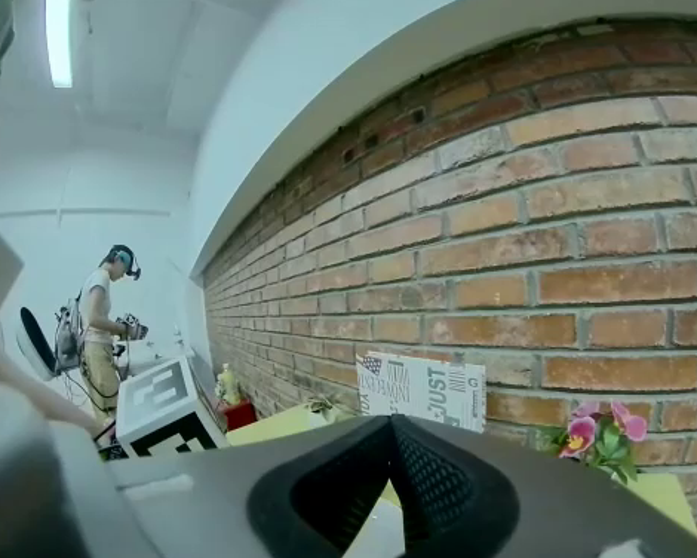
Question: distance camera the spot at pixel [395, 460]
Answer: 83 millimeters.

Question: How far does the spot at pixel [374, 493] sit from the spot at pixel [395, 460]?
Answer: 19 millimeters.

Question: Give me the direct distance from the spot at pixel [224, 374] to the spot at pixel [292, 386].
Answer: 638 millimeters.

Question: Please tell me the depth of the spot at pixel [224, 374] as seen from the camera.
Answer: 1113 millimeters.

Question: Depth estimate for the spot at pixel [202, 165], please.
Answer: 1661 millimeters.

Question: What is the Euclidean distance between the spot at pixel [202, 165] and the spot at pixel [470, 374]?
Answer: 2223 millimeters.

